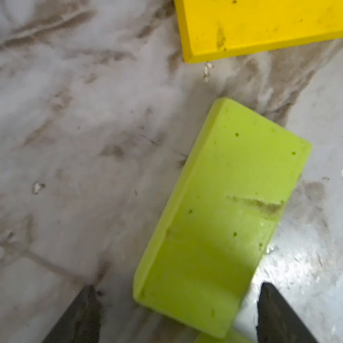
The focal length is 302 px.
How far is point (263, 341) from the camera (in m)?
0.087
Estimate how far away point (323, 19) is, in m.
0.086
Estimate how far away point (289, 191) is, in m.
0.088
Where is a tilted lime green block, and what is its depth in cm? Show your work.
Position in the image: (221, 218)
Opposite edges: (171, 195), (270, 240)
Apparent span = sqrt((270 - 171)^2 + (240 - 195)^2) = 109 px
True span: about 3.1 cm
Distance = focal length * true span / apparent span = 302 * 3.1 / 109 = 8.6 cm
